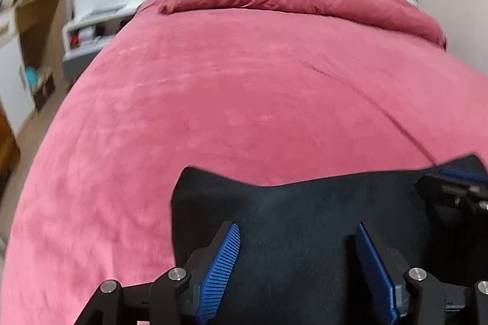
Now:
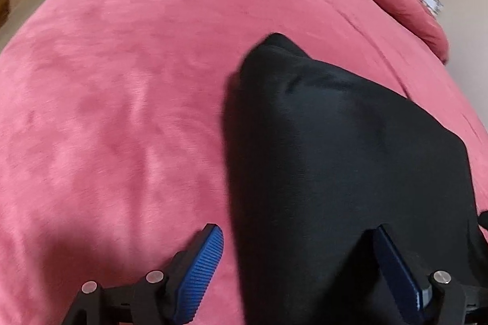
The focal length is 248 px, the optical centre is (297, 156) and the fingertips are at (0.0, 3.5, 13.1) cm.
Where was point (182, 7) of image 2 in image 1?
[128, 153]
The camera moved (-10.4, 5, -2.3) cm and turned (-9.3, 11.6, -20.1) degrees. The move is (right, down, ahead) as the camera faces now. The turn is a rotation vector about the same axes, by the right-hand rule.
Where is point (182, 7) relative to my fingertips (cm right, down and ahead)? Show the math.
In image 1: (128, 153)
Lens distortion: too large to triangulate
Depth by eye ≈ 22.5 cm
Right of the camera ≈ -13.3 cm
Down from the camera ≈ -17.1 cm
Offset = (right, down, depth) - fingertips = (-13.3, -17.1, 22.5) - (0.0, 3.5, 13.1) = (-13.3, -20.6, 9.4) cm
Between the fingers? no
